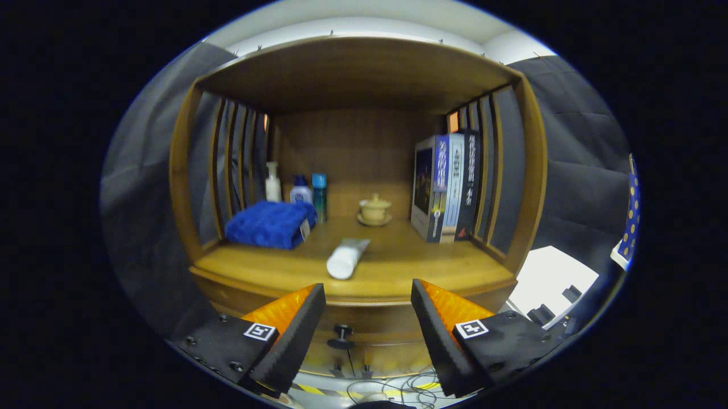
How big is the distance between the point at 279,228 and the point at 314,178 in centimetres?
22.1

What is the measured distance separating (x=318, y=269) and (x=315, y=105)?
50.1 cm

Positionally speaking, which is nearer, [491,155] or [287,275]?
[287,275]

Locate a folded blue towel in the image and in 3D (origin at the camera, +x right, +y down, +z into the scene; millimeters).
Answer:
(272,224), at (-199, 28, 343)

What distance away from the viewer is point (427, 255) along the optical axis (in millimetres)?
328

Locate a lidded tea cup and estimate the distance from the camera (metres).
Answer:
(375,211), 0.494 metres

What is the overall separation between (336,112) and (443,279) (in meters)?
0.59

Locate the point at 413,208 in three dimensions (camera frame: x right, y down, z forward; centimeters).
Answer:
(12.9, -1.3, 54.5)

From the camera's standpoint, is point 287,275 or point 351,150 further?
point 351,150

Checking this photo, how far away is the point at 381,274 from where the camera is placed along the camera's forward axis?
0.27m

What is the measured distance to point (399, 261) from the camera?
0.31 meters

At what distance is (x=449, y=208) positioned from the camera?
0.38 m

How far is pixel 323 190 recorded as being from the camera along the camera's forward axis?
51.4 cm

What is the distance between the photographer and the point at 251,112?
0.38 m

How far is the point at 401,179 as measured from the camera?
1.887ft

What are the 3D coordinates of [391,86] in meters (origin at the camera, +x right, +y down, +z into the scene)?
(0.049, -0.330, 0.333)

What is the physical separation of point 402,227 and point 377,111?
0.43 m

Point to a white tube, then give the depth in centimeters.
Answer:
(346, 259), 26.1 centimeters

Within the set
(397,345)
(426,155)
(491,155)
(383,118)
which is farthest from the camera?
(383,118)

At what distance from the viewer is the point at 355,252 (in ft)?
0.97
